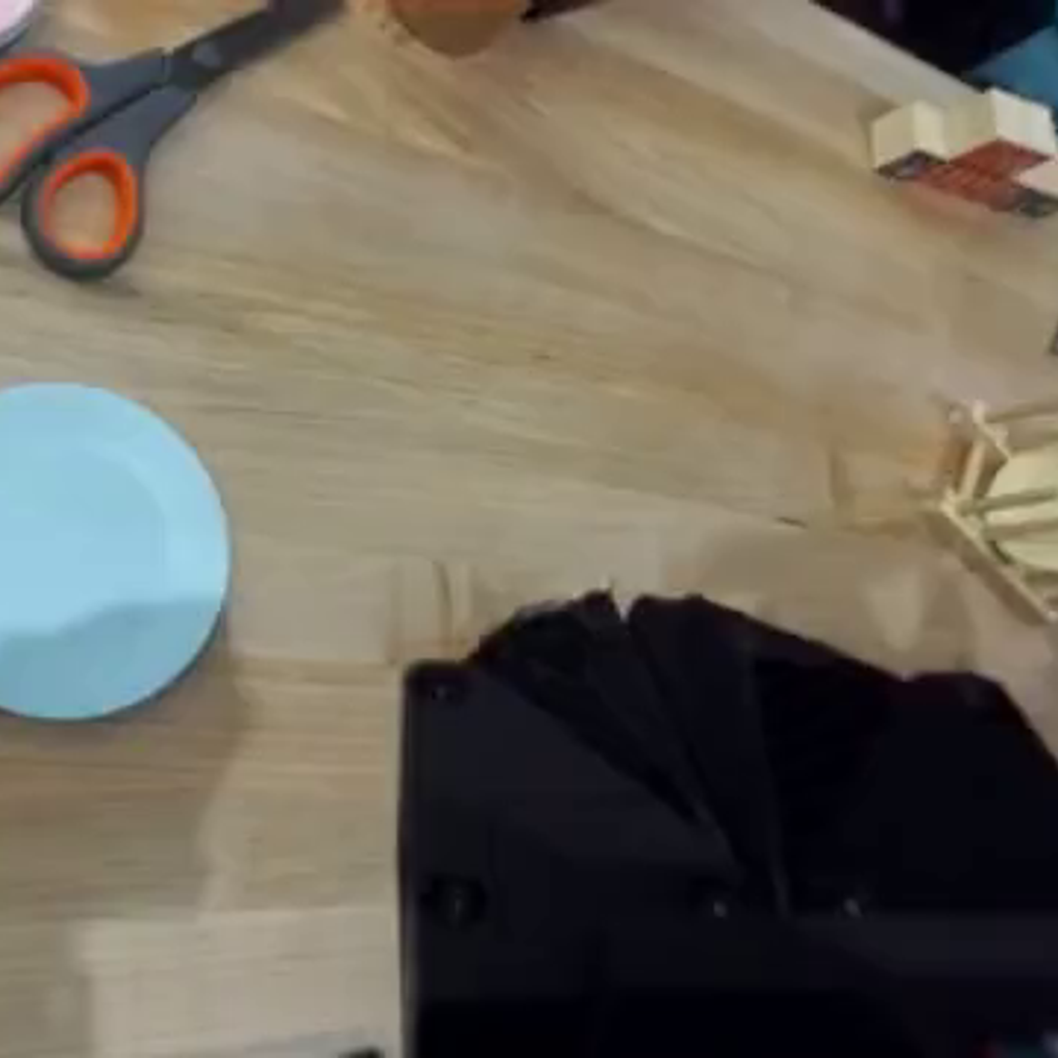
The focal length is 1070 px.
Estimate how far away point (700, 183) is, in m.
0.564
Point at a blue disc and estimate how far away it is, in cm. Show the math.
Position in the image: (54, 512)
Edge pixels: (57, 386), (57, 718)
Span in the image = 718 − 386 = 332 px
Real span ≈ 11.4 cm
Distance = focal length × real span / span in the image = 1070 × 11.4 / 332 = 36.7 cm
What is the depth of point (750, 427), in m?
0.560
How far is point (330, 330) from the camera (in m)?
0.437
